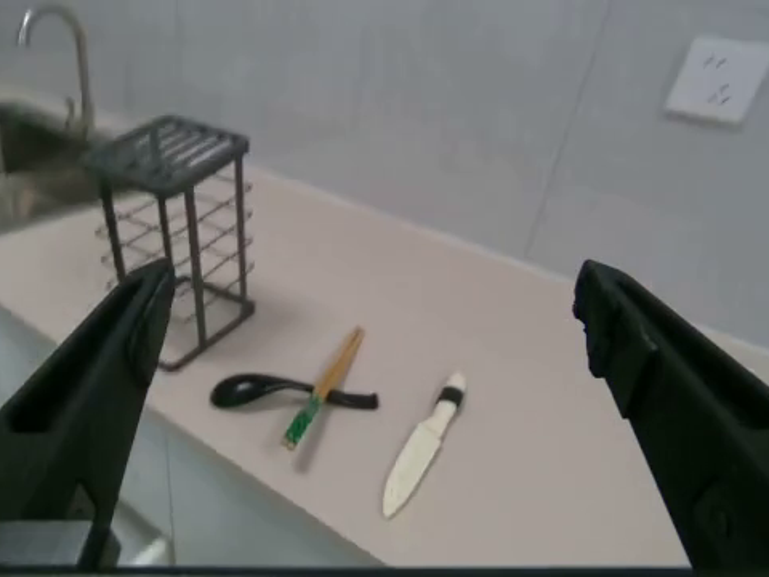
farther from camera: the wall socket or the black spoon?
The wall socket.
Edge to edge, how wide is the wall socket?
9.6 cm.
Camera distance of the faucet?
106.8 cm.
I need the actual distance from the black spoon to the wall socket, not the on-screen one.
68.4 cm.
